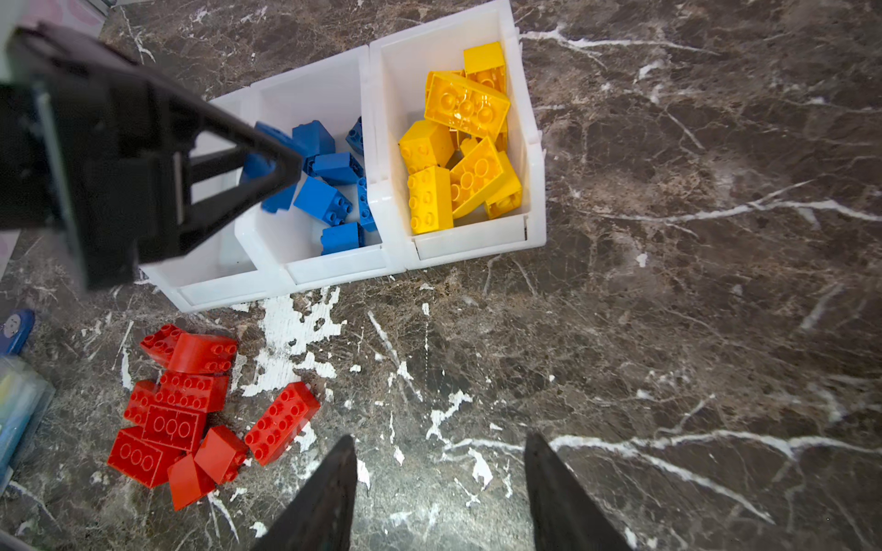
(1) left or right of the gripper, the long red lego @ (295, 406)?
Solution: left
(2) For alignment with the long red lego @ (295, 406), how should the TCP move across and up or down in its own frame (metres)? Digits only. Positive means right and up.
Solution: (-0.127, -0.133)
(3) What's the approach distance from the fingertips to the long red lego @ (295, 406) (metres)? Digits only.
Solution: 0.134
